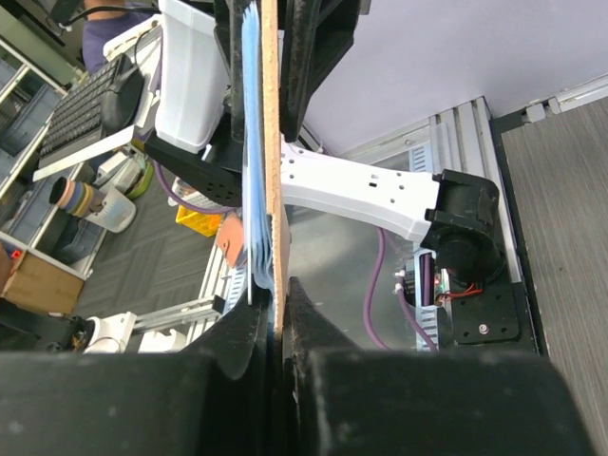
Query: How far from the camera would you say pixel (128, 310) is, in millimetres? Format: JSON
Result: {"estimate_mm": 2642}
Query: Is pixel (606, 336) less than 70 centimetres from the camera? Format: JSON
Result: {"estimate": true}
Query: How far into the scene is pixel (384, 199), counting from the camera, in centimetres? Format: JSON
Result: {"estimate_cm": 42.9}
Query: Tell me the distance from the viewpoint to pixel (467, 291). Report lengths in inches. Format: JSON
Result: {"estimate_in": 19.5}
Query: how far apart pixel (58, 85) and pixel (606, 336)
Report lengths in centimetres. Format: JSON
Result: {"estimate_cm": 446.7}
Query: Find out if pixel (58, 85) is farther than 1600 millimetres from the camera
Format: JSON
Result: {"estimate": true}
